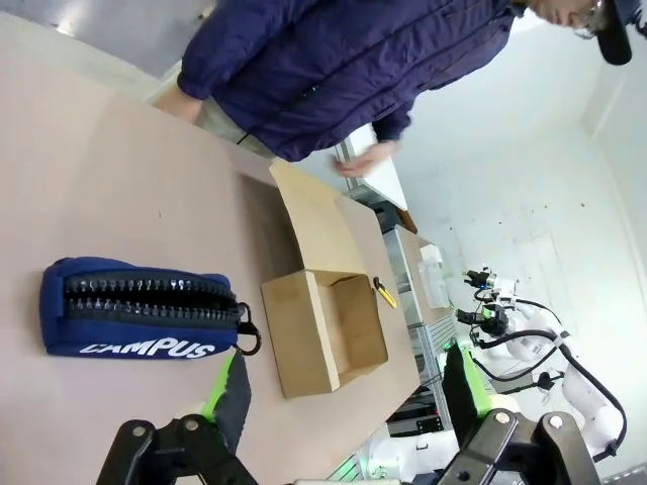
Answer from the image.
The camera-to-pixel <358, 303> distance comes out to 73.8 cm.
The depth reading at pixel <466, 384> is 11.5 cm.
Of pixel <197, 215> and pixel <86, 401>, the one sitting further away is pixel <197, 215>.
